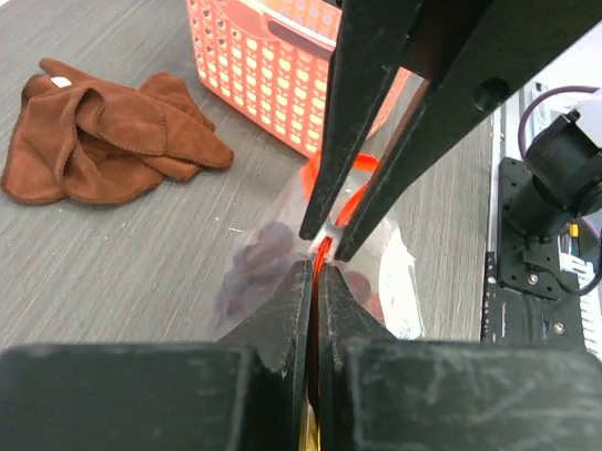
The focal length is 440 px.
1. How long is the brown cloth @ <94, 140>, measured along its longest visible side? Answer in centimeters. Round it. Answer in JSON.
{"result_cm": 23}
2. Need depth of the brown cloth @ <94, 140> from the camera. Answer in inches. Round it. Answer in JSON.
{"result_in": 17}
